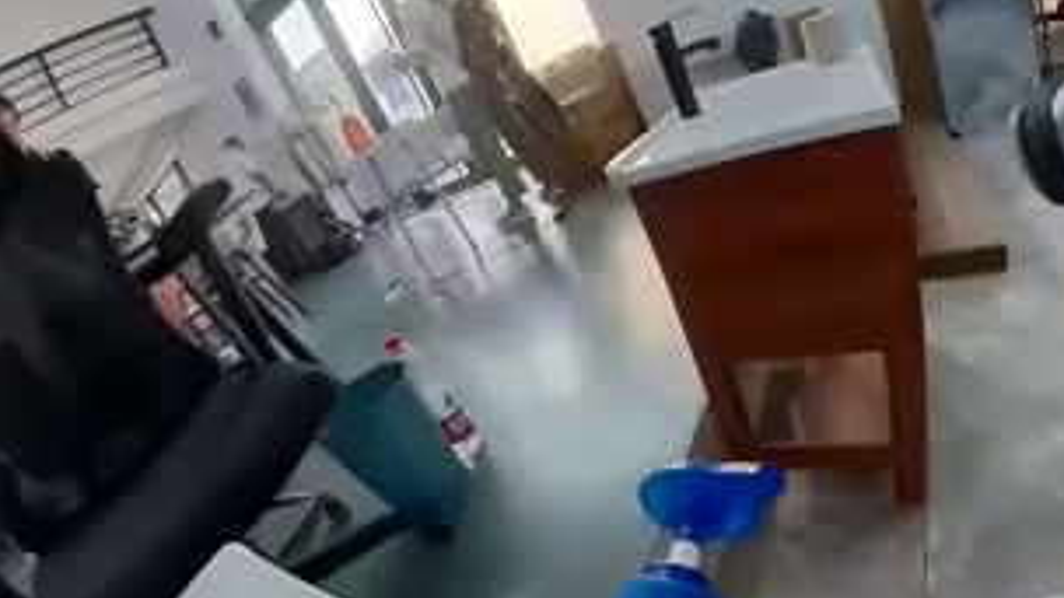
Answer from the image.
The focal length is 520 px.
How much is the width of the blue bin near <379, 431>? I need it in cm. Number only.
18.7

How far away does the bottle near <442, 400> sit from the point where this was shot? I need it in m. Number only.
1.176

